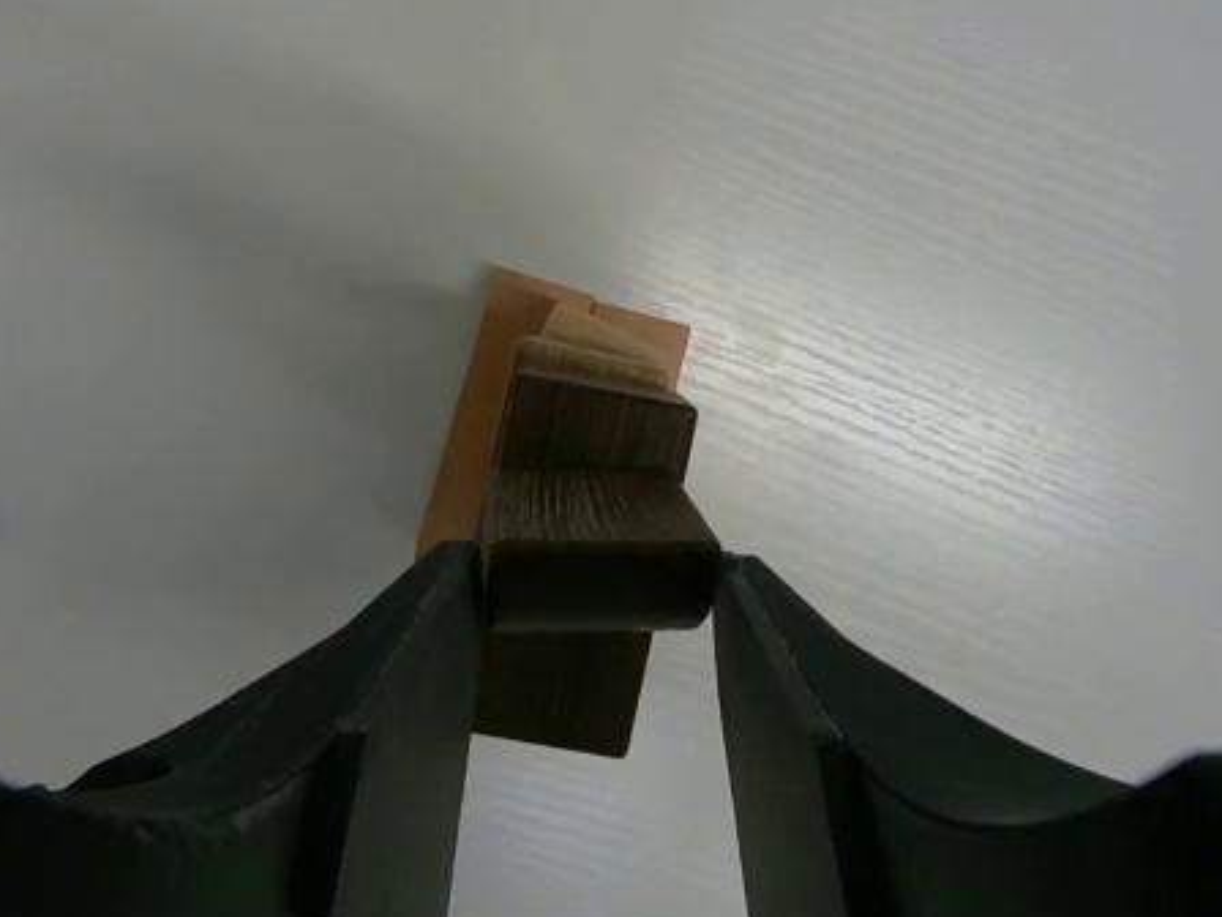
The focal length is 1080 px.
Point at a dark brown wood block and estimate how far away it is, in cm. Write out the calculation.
Location: (585, 547)
Edges: (484, 551), (718, 551)
Span in the image = 718 - 484 = 234 px
Real span ≈ 3.0 cm
Depth = focal length × real span / span in the image = 1080 × 3.0 / 234 = 13.8 cm
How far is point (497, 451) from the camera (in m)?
0.17
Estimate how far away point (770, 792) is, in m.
0.10
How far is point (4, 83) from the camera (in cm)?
25.7
